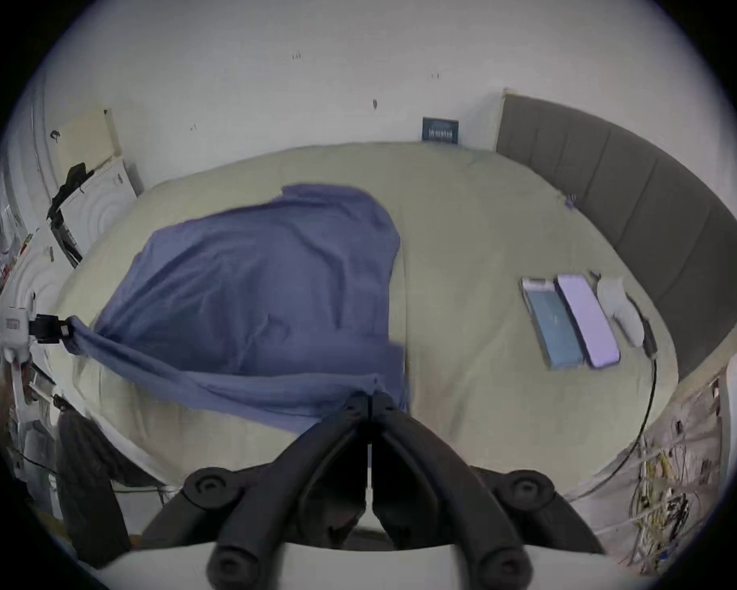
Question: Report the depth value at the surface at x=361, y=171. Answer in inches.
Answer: 22.8

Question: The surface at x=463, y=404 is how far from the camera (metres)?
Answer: 0.201

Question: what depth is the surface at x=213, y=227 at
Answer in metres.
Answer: 0.398

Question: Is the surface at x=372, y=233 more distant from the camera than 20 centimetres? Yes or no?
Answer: yes

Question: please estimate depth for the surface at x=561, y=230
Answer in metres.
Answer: 0.362

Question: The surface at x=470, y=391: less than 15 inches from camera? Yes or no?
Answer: yes

